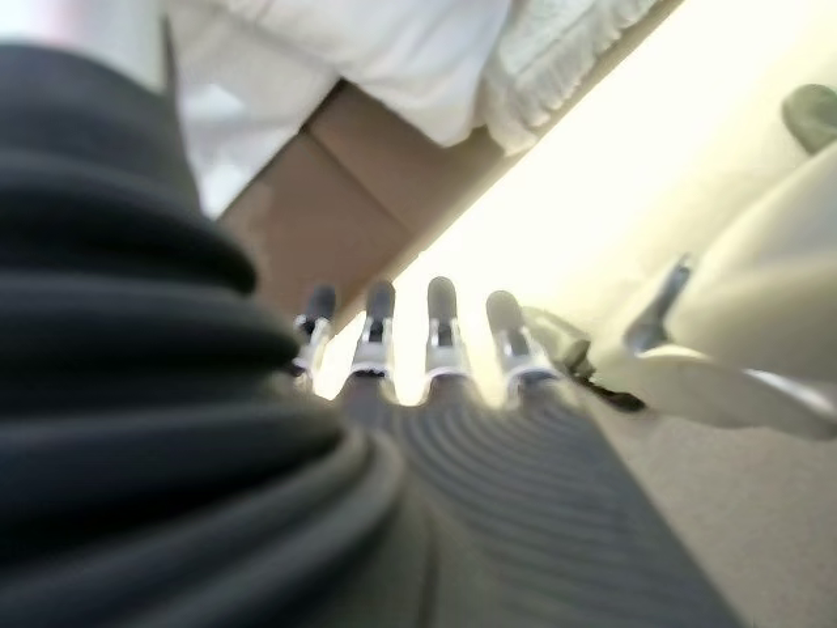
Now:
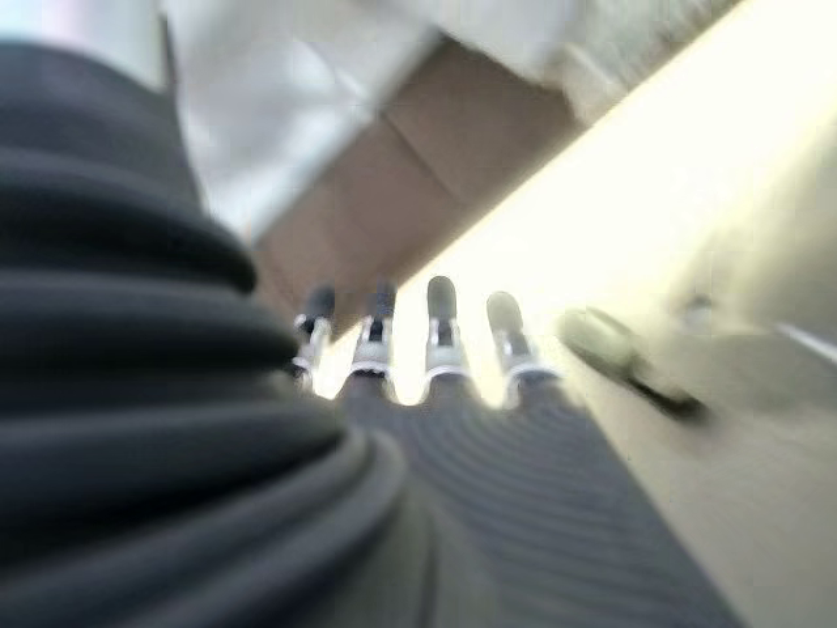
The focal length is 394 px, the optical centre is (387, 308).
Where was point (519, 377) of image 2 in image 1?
on the gripper
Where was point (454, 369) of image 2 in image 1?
on the gripper
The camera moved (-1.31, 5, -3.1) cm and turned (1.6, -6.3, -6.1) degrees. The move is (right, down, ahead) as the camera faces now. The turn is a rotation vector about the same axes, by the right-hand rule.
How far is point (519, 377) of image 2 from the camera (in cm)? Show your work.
Same point in image 1: it moves with the camera, so can't triangulate
Estimated depth ≈ 9.6 cm
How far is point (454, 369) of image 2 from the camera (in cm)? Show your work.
Same point in image 1: it moves with the camera, so can't triangulate
Estimated depth ≈ 10.1 cm
